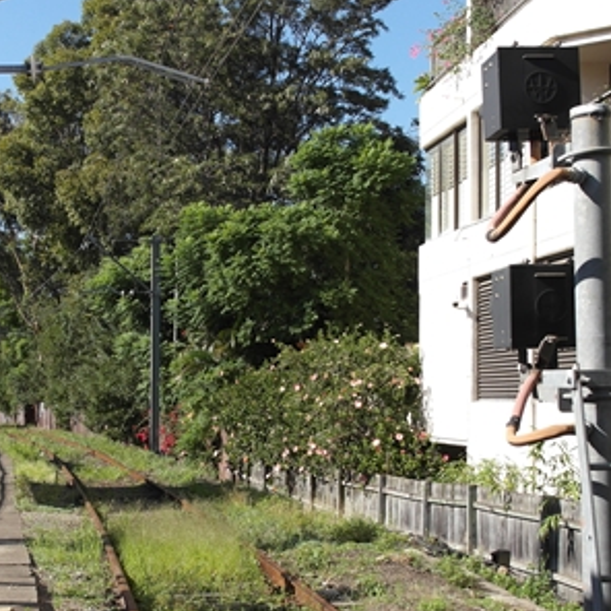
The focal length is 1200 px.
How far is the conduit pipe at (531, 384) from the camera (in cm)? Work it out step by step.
Endpoints: (545, 335), (563, 436)
Physical size ~ 35.4 cm
Size in the image = sqrt((563 - 545)**2 + (436 - 335)**2) = 103 px
Depth = focal length * physical size / size in the image = 1200 * 35.4 / 103 = 412.4 cm
